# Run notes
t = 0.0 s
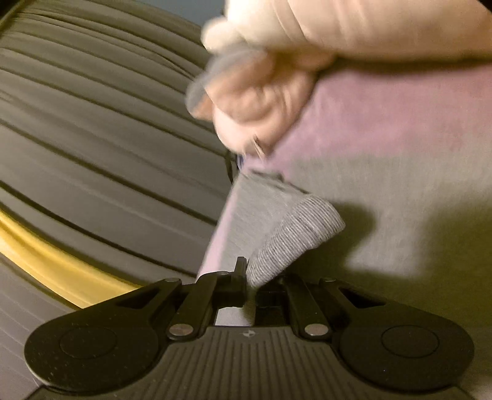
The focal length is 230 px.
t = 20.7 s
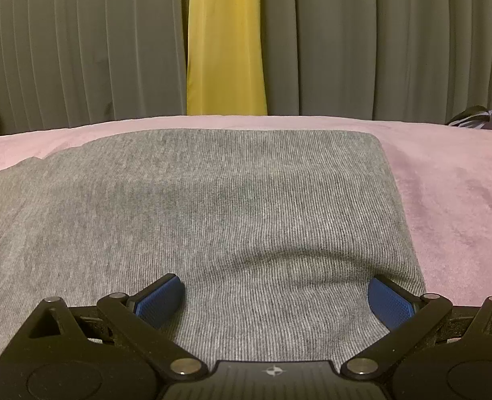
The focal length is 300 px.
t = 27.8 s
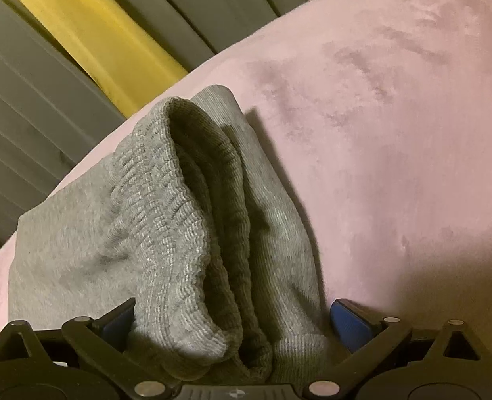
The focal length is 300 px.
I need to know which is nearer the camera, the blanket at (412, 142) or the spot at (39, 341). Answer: the spot at (39, 341)
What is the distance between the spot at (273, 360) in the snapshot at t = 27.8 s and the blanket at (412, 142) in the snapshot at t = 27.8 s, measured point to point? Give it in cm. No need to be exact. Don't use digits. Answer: fourteen centimetres
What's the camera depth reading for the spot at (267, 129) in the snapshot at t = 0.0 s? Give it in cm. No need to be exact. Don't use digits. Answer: thirty-one centimetres
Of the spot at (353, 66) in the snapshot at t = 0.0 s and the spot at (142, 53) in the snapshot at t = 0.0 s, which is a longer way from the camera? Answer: the spot at (142, 53) in the snapshot at t = 0.0 s
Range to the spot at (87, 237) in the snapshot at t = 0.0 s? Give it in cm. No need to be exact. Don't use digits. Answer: eighty-eight centimetres
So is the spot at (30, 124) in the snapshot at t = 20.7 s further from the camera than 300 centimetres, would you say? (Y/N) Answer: N
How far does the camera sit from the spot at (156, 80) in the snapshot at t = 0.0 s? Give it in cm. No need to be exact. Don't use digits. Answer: one hundred nine centimetres
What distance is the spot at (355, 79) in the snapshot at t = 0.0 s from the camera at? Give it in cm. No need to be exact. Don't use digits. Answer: twenty-one centimetres
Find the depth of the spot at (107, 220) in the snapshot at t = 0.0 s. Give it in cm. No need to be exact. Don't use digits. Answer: ninety-four centimetres
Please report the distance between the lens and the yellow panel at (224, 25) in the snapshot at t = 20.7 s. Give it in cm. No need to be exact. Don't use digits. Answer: ninety-six centimetres
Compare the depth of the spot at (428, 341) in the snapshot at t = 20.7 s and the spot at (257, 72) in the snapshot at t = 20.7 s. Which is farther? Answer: the spot at (257, 72) in the snapshot at t = 20.7 s
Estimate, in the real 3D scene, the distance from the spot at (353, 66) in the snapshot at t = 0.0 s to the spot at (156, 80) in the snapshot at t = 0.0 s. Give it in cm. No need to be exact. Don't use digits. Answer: one hundred twenty-three centimetres
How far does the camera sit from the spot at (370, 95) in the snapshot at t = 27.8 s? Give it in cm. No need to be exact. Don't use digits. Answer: twenty centimetres
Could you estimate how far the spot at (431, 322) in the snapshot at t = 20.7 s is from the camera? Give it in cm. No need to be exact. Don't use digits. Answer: seven centimetres
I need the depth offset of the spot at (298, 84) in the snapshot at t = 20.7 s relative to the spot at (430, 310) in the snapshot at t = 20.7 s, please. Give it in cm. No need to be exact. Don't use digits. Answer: one hundred centimetres
